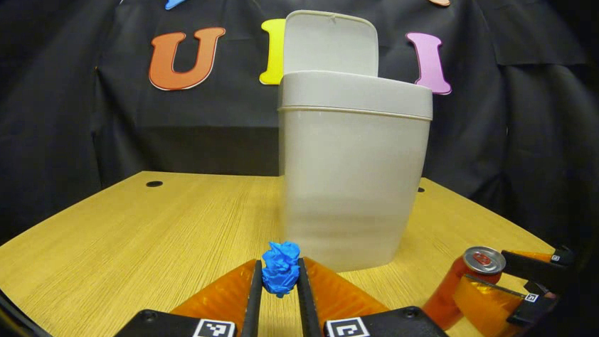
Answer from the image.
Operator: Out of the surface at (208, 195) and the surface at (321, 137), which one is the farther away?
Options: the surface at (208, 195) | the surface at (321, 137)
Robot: the surface at (208, 195)
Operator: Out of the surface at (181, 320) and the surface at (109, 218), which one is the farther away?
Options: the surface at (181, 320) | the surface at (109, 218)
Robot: the surface at (109, 218)
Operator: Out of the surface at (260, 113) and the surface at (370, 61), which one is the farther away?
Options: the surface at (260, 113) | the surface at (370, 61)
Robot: the surface at (260, 113)
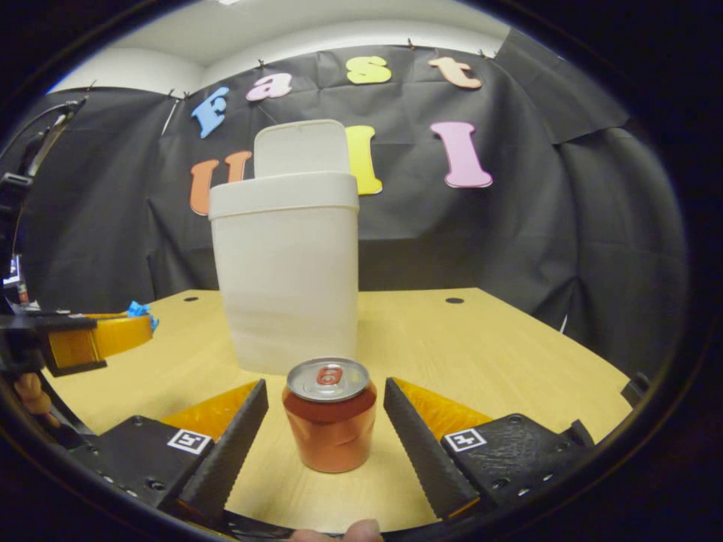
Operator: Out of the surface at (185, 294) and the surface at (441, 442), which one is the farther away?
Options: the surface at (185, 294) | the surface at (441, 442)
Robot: the surface at (185, 294)
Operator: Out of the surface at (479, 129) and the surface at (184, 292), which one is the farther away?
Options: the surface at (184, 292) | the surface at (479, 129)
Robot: the surface at (184, 292)
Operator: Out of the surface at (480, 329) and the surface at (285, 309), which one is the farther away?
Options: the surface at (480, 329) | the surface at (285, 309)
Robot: the surface at (480, 329)
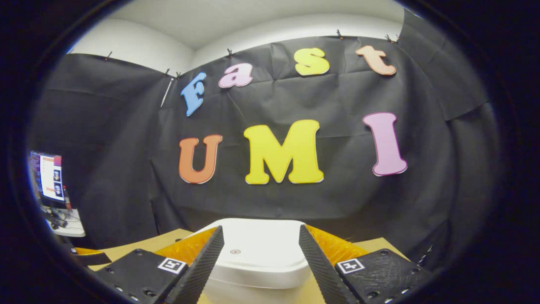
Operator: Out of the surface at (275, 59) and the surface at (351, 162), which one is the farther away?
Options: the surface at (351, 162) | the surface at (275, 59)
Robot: the surface at (275, 59)
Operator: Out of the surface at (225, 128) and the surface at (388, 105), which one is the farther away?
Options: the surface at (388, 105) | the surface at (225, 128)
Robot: the surface at (225, 128)
